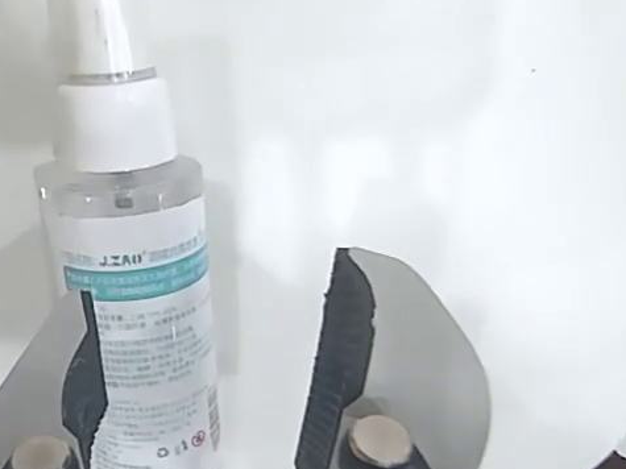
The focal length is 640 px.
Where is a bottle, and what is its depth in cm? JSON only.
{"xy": [120, 198], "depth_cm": 14.5}
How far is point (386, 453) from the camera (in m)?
0.081
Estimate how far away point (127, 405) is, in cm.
16.2
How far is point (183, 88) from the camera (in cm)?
16.5
